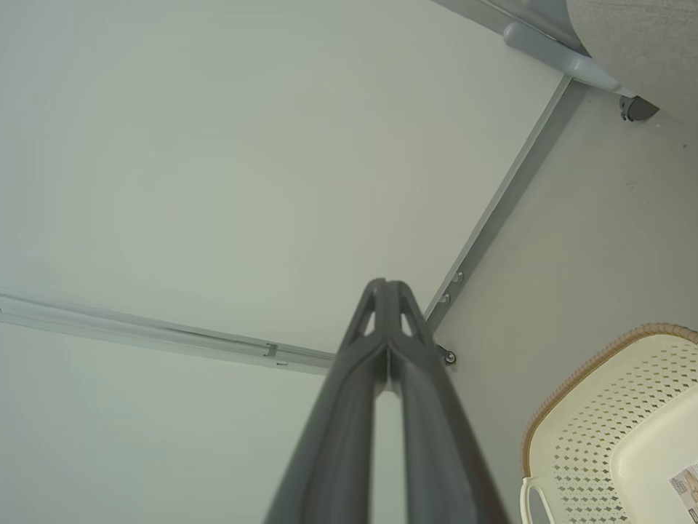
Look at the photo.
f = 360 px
Q: Point (23, 25) is it farther from camera than point (598, 474)?
[A] No
[B] Yes
A: B
Q: Judging from the image, how far is point (82, 460) from point (176, 175)?
[A] 23.9 inches
[B] 12.2 inches
A: A
Q: What's the range from the camera to point (150, 461)?
[A] 15.0 inches
[B] 29.3 inches
[C] 112.9 inches
[D] 57.6 inches
A: B
Q: depth from camera for point (190, 86)
[A] 10.4 inches
[B] 27.9 inches
[C] 17.0 inches
A: B
Q: How far away from the viewer does point (21, 177) sit?
[A] 31.5 inches
[B] 16.9 inches
[C] 9.0 inches
A: A
